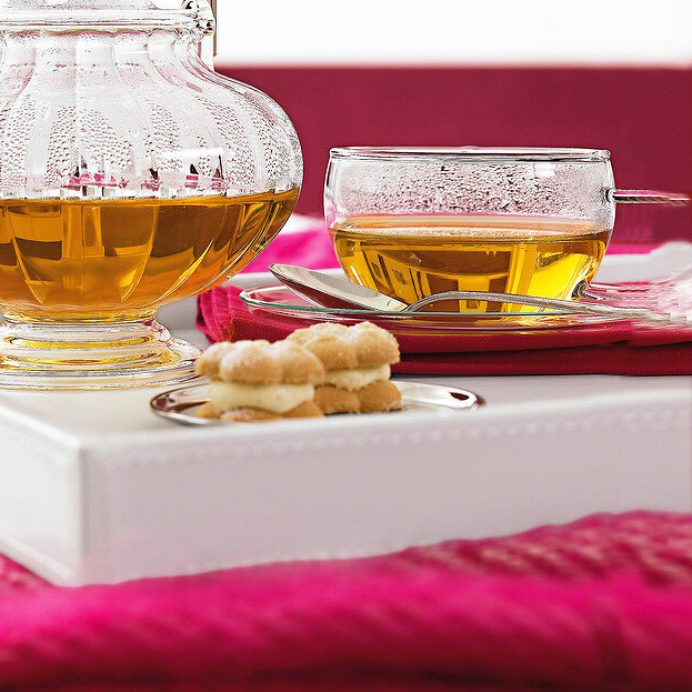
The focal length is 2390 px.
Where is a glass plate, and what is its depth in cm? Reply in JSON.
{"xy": [409, 392], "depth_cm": 77.4}
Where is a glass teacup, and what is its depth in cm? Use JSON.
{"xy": [471, 219], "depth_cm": 90.4}
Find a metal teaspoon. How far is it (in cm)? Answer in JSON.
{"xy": [381, 303], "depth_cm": 89.4}
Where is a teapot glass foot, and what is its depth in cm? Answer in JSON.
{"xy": [78, 357], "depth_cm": 84.2}
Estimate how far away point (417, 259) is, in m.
0.91
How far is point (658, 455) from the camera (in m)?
0.74
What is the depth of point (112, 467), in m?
0.67
